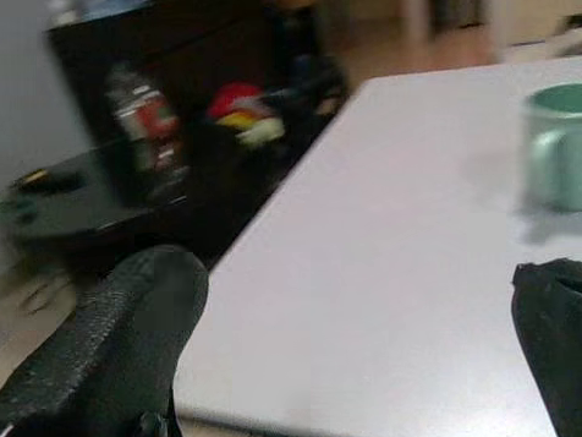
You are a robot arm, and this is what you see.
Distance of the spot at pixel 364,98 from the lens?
About 28.8 in from the camera.

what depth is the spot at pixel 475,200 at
The camera is 16.5 in from the spot at pixel 475,200.

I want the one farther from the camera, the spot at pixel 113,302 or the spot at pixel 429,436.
The spot at pixel 429,436 is deeper.

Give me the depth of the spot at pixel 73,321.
The camera is 2.7 in from the spot at pixel 73,321.

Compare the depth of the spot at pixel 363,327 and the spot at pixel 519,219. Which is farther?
The spot at pixel 519,219 is further.

